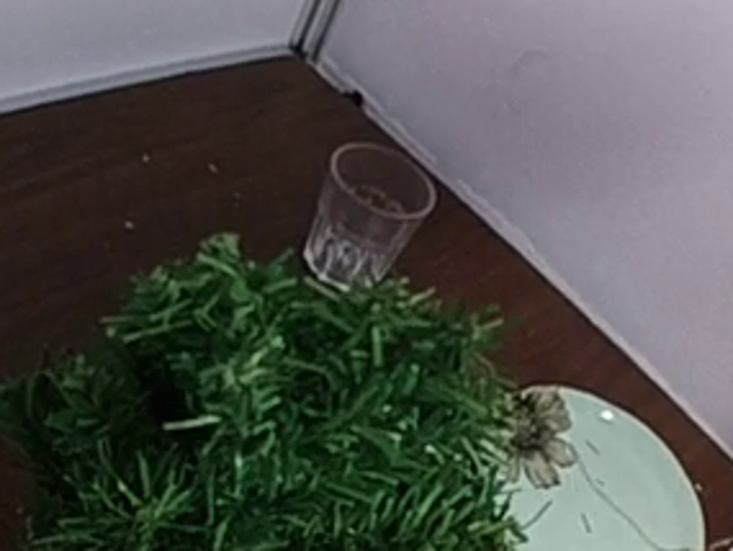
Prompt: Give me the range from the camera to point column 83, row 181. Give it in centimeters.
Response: About 65.5 cm.

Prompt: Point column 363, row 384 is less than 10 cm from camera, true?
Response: No.

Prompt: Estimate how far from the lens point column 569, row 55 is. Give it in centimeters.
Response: About 78.1 cm.

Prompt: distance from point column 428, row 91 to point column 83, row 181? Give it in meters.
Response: About 0.396 m.

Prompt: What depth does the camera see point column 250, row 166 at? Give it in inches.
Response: About 29.4 in.

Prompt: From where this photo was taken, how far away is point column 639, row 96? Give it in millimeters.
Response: About 750 mm.

